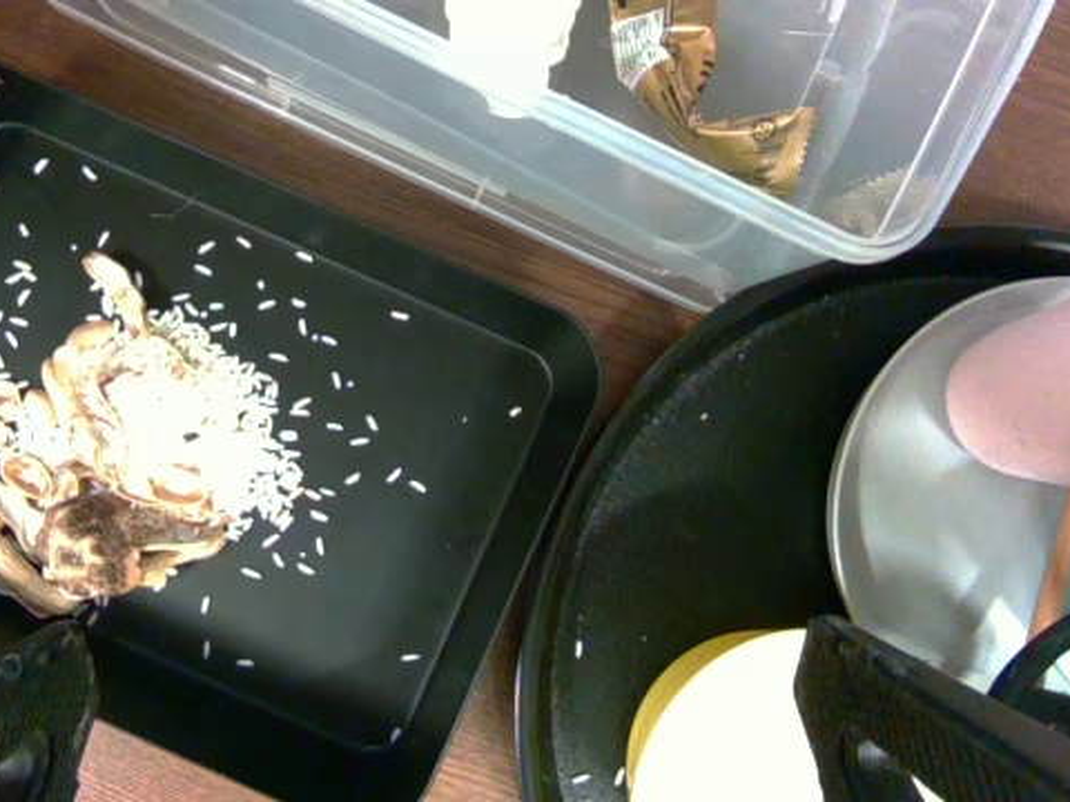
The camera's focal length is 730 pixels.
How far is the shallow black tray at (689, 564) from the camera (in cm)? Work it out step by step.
Real size ≈ 26.8 cm
Edge pixels: (519, 760), (969, 230)
Size in the image = sqrt((969 - 519)^2 + (760 - 230)^2) = 695 px
Depth = focal length * real size / size in the image = 730 * 26.8 / 695 = 28.1 cm
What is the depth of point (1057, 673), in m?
0.280
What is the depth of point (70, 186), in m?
0.287
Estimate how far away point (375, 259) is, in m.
0.276
